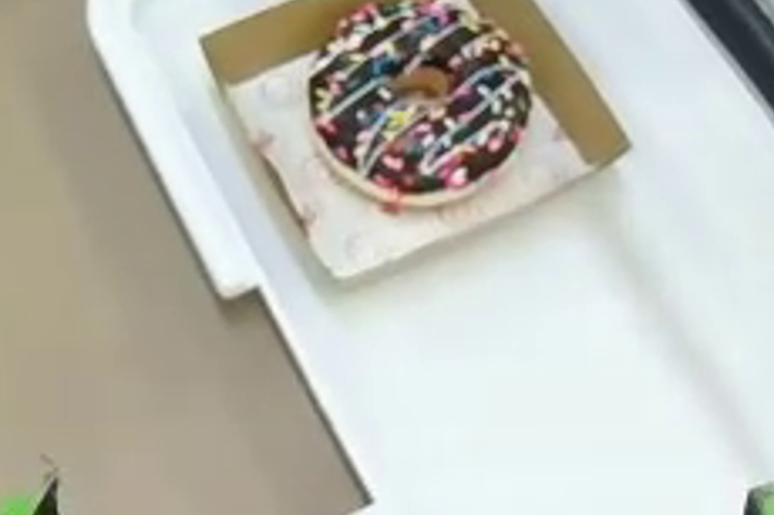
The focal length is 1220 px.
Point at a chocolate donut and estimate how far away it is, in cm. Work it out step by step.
Position in the image: (418, 89)
Edge pixels: (307, 102), (530, 102)
Size in pixels = 530 - 307 = 223 px
Actual size ≈ 9.2 cm
Depth = focal length × actual size / size in pixels = 1220 × 9.2 / 223 = 50.3 cm
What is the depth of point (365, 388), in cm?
47.2
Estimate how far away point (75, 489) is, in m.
0.453
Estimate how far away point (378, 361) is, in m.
0.479
